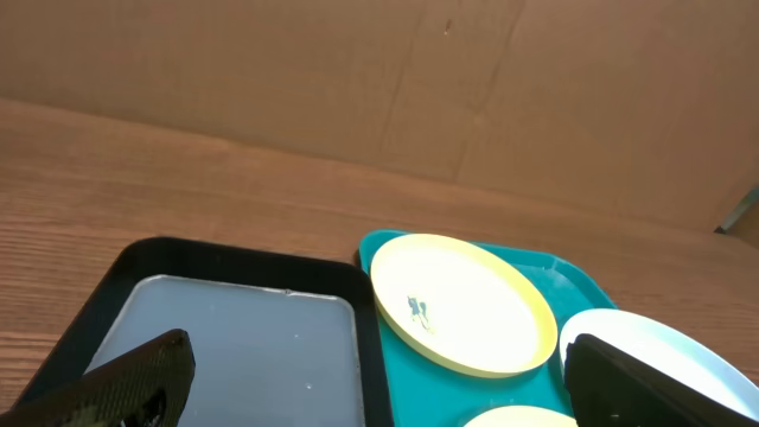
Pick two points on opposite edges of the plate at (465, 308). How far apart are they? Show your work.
True span ≈ 18.0 cm
Opposite edges: (372, 262), (551, 352)
Span in the image = sqrt((551 - 372)^2 + (352 - 262)^2) = 200 px
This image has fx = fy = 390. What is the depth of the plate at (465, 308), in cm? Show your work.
Distance from the camera = focal length * true span / span in the image = 390 * 18.0 / 200 = 35.1 cm
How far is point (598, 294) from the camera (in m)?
0.459
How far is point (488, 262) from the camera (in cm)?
43.7
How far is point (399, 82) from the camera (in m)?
0.573
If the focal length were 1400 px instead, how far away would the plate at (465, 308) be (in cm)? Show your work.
Distance from the camera = focal length * true span / span in the image = 1400 * 18.0 / 200 = 126.0 cm
